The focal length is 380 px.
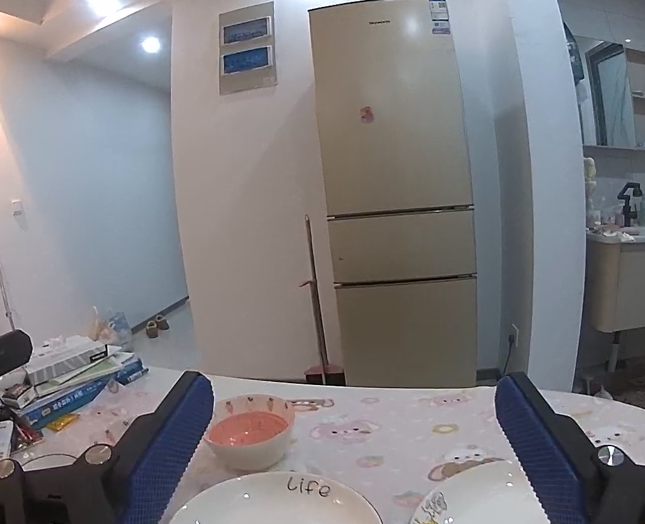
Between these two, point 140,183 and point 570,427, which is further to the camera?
point 140,183

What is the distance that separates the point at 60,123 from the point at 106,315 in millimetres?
1613

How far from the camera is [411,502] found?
0.33 meters

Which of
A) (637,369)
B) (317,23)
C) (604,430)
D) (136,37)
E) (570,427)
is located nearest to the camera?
(570,427)

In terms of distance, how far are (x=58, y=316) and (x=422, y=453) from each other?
280.6cm

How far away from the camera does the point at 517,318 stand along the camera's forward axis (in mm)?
1535

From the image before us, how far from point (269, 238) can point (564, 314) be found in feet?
4.67

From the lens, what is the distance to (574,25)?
4.771 ft

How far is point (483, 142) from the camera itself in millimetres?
1673

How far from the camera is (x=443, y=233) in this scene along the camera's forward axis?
4.247ft

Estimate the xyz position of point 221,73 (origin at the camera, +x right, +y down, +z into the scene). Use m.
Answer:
(-0.559, -1.008, 1.836)

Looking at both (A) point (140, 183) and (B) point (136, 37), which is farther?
(A) point (140, 183)

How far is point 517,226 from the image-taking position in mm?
1480

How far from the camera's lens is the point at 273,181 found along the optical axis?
6.155ft

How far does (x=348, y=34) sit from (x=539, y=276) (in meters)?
1.18

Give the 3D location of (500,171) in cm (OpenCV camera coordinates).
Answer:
(84.3, -44.0, 165.1)

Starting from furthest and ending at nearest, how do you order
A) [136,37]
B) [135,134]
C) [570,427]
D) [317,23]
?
[135,134] → [136,37] → [317,23] → [570,427]

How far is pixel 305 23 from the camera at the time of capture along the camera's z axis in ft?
5.61

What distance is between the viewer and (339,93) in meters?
1.28

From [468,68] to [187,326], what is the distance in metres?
3.07

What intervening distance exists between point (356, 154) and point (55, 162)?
7.917 ft

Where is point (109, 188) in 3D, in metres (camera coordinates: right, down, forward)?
(-1.877, -0.644, 2.954)

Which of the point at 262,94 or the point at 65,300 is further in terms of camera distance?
the point at 65,300
